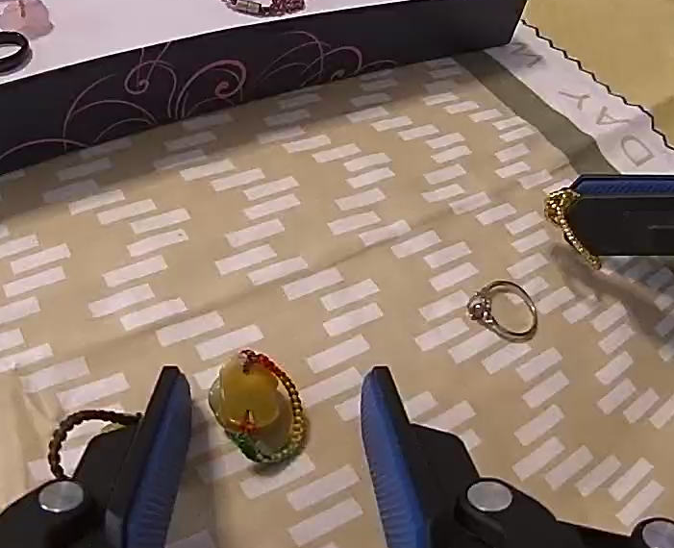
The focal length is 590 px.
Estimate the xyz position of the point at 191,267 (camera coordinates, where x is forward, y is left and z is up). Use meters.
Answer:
(0.152, 0.038, 0.001)

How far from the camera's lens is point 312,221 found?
170mm

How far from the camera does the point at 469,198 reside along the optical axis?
190 millimetres

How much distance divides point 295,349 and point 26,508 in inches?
3.26

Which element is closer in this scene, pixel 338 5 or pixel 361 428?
pixel 361 428

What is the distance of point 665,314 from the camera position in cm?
17.9

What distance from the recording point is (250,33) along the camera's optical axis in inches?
6.70

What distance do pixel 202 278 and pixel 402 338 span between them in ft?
0.177

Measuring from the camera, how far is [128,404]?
12.5 cm

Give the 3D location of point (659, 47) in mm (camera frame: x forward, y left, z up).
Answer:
(313, -206, 136)

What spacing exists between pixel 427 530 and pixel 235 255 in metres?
0.099

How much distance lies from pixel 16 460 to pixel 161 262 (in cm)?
6.4

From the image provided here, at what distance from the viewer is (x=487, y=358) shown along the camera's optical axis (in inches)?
6.09

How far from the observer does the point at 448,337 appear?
6.15 inches

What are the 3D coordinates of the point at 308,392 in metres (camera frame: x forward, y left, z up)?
(0.138, 0.007, -0.028)

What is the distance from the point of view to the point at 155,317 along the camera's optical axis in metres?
0.141

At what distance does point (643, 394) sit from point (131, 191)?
6.39 inches

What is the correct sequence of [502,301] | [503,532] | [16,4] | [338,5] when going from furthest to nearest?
[338,5] > [16,4] > [502,301] > [503,532]

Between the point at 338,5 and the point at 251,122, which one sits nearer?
the point at 251,122

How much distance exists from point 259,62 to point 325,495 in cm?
13.3

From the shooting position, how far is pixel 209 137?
182 mm

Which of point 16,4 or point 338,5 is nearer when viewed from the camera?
point 16,4

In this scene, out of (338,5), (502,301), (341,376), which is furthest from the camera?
(338,5)
